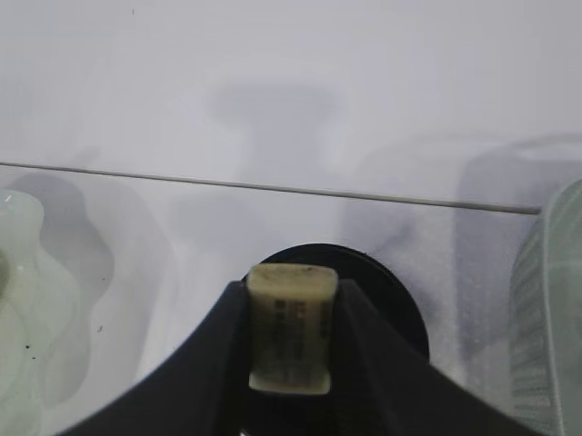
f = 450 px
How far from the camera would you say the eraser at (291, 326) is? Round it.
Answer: Its depth is about 11 centimetres.
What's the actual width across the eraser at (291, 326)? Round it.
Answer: About 2 centimetres.
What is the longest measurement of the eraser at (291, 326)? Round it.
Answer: About 3 centimetres, I think.
